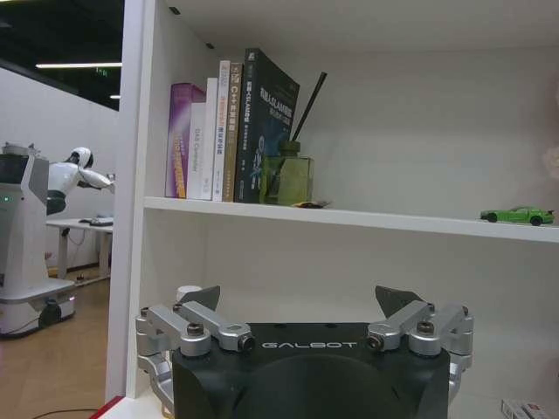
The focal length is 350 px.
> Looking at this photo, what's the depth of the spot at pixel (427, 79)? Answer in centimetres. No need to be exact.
67 centimetres
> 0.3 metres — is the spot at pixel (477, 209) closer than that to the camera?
no
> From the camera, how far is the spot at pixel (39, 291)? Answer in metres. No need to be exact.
2.46 metres
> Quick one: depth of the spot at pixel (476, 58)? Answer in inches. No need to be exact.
25 inches
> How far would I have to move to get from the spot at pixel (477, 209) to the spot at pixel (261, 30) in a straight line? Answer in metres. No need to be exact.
0.53 metres
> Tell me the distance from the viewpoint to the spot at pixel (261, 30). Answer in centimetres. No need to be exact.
64 centimetres
